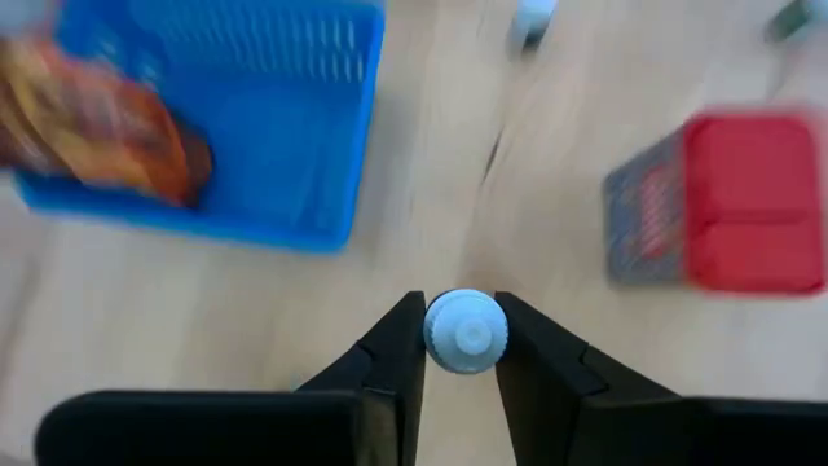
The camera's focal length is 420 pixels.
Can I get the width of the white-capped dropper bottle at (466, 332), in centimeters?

Probably around 1.7 cm.

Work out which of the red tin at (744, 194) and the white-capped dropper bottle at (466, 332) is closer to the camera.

The white-capped dropper bottle is closest.

